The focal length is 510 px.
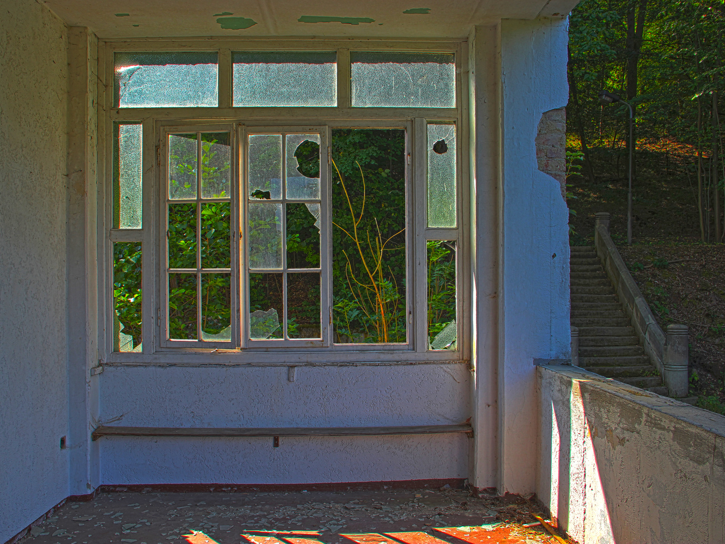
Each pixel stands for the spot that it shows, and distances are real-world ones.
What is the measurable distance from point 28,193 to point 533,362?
9.61 ft

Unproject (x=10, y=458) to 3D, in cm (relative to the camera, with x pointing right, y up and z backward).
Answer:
(-175, -92, -250)

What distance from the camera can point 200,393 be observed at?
3.18 m

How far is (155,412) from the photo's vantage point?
318 centimetres

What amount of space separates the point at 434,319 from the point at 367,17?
1.87 m

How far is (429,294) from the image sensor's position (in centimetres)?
333

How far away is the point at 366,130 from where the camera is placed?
458cm

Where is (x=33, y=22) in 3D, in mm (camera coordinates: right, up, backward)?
(-1757, 1329, -2694)

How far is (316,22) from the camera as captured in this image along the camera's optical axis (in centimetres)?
300

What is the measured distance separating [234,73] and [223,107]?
236 mm

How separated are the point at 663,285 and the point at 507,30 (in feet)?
27.6

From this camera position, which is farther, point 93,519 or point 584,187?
point 584,187

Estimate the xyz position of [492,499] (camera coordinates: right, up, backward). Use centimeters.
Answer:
(75, -133, -298)

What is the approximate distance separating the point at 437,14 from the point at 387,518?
2.82 metres

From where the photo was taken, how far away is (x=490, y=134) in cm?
305

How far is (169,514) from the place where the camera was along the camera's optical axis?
2854mm

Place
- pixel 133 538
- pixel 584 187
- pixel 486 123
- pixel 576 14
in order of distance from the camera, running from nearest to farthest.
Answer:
pixel 133 538 → pixel 486 123 → pixel 576 14 → pixel 584 187

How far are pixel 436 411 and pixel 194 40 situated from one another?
2785mm

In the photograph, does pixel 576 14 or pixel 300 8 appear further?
pixel 576 14

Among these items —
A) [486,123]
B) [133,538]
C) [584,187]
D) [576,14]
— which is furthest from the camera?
[584,187]

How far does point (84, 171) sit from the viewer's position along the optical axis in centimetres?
305

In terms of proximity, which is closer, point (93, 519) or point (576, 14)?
point (93, 519)

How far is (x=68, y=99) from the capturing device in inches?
120
